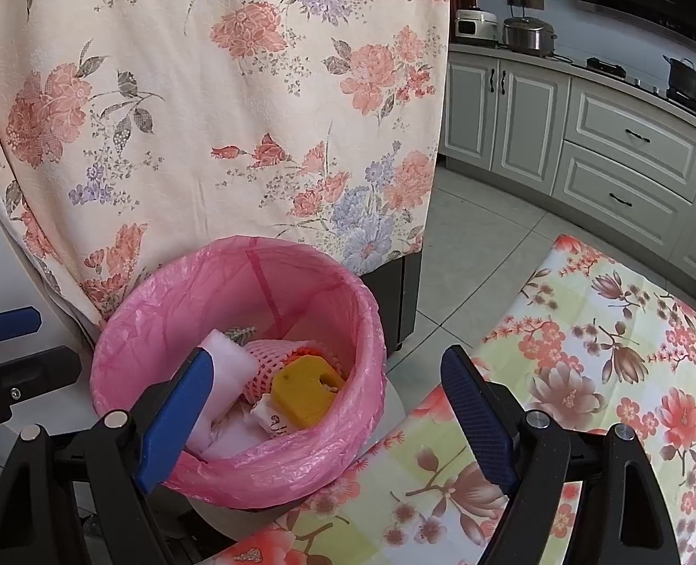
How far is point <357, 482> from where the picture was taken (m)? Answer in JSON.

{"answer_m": 0.218}

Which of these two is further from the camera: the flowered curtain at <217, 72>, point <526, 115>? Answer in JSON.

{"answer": "point <526, 115>"}

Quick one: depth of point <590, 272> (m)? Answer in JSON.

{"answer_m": 0.348}

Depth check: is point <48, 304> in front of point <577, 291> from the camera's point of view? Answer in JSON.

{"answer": true}

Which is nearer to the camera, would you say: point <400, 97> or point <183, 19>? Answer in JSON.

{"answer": "point <183, 19>"}

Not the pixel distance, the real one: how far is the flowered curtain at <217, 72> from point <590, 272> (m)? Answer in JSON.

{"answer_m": 0.510}

